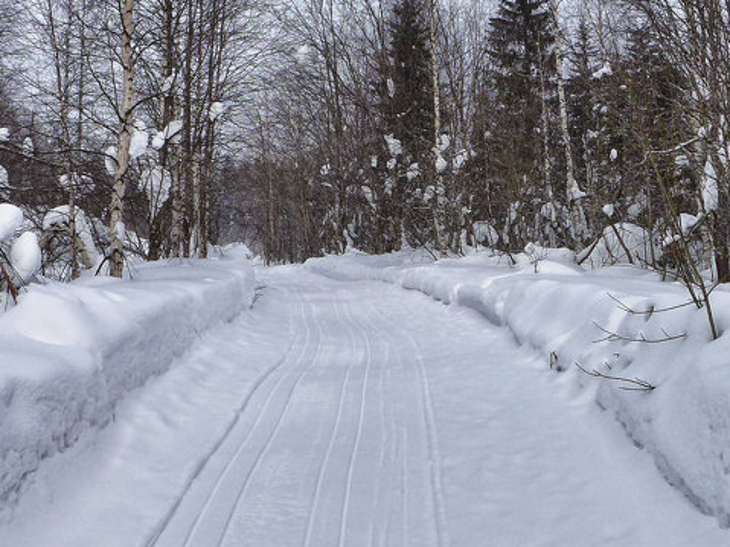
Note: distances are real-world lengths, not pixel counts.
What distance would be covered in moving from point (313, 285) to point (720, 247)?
472 inches

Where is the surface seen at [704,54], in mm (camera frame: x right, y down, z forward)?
(3515, -2275, 7724)

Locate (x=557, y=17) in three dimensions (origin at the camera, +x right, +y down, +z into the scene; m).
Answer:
(4.17, -5.56, 16.29)

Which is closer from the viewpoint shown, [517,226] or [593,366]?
[593,366]

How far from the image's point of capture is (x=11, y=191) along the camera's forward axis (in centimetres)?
963

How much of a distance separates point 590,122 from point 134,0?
1149 cm

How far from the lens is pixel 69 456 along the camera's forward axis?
4.74m

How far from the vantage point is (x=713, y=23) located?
24.8 ft

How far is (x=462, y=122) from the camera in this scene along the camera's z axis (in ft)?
72.6

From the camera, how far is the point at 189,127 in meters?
15.8

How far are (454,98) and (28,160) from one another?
587 inches

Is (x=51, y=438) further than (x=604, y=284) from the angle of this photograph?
No

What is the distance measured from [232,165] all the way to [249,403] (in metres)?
26.0

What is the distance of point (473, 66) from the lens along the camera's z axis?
28321mm

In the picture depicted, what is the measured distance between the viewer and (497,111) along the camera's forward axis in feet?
66.4

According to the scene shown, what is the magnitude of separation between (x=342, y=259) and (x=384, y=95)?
20.8 feet

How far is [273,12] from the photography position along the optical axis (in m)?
18.4

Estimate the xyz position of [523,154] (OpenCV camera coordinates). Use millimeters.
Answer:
(3818, -2887, 18369)

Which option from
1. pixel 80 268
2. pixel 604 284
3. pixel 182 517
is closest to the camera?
pixel 182 517

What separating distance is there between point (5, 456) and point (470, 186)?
18078mm

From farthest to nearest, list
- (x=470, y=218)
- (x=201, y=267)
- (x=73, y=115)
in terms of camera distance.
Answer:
1. (x=470, y=218)
2. (x=73, y=115)
3. (x=201, y=267)

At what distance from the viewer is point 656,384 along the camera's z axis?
487 cm
